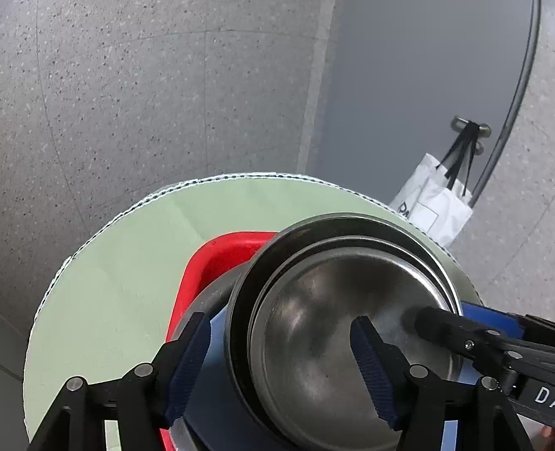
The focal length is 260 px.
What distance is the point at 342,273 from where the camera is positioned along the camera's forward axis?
14.2 cm

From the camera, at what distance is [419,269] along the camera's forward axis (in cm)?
14.3

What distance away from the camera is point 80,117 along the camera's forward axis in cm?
44.8

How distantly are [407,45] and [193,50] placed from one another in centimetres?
60.6

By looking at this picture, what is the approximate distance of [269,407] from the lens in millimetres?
101

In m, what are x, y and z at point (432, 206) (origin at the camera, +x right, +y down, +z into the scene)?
(0.497, -0.072, 0.728)

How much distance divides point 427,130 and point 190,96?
687mm

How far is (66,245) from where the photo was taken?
58.4cm

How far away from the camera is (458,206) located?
646 mm

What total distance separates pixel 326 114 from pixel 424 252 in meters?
0.932

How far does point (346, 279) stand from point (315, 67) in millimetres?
894

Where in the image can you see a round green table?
[119,286]

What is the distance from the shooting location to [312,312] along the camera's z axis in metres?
0.137

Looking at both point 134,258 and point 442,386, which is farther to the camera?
point 134,258

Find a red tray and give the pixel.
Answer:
[211,261]

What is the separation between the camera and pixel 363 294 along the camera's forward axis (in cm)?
14.3

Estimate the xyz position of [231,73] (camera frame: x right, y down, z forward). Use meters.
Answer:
(-0.131, -0.441, 0.646)

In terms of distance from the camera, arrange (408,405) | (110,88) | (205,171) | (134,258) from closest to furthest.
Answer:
(408,405)
(134,258)
(110,88)
(205,171)

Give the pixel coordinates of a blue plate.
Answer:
(237, 441)

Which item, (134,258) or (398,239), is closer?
(398,239)
